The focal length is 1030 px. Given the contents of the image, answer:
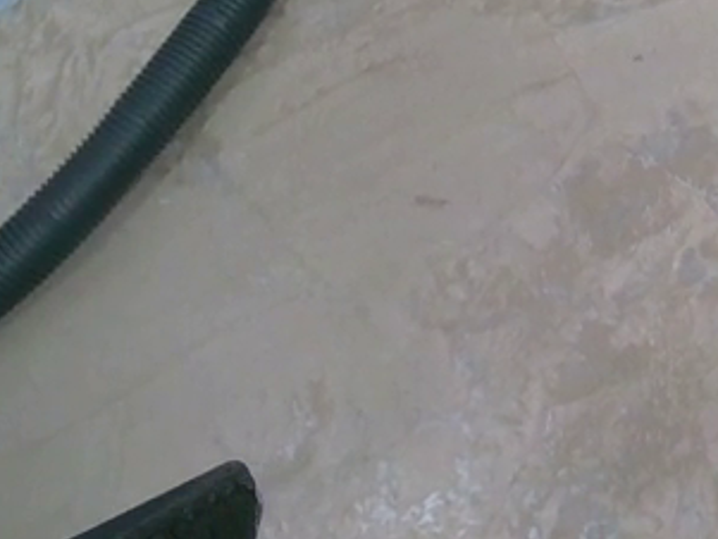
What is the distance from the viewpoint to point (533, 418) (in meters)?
0.381

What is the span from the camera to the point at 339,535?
38.6 cm

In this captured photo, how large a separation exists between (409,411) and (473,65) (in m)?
0.147

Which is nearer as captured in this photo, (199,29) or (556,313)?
(556,313)

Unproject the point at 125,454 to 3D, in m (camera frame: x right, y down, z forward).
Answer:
(-0.084, 0.070, 0.417)

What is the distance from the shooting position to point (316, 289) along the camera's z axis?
1.375 ft

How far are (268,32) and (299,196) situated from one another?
0.078 m

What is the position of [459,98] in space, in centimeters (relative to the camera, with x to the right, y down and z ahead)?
(4.2, -7.0, 43.0)

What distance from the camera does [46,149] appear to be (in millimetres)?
468

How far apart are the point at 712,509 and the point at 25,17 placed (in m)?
0.356

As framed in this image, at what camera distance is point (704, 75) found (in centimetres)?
40.6

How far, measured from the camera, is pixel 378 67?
44.4 cm

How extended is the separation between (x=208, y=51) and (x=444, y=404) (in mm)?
171

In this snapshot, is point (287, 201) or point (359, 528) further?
point (287, 201)

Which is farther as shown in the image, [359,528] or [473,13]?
[473,13]

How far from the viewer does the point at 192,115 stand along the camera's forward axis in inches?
18.00

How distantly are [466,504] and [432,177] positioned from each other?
131mm

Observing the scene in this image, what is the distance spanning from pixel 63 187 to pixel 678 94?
0.240 meters

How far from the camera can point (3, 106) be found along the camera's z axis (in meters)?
0.481

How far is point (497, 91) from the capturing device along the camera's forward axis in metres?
0.426

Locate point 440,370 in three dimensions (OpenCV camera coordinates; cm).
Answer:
(3.2, 3.9, 39.6)
